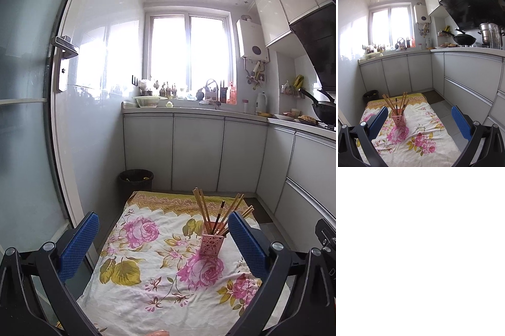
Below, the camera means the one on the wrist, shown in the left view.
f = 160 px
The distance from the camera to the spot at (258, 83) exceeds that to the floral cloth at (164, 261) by 1.00 m.
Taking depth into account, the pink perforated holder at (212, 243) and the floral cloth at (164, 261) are 0.16 m apart.
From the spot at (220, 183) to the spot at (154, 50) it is 1.71 m.
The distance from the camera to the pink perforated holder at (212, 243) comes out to 0.46 m.
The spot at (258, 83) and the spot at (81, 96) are 1.82 m apart.
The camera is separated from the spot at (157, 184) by 1.39 m.
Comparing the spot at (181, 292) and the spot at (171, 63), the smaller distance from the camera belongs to the spot at (181, 292).
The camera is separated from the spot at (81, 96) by 0.60 m.
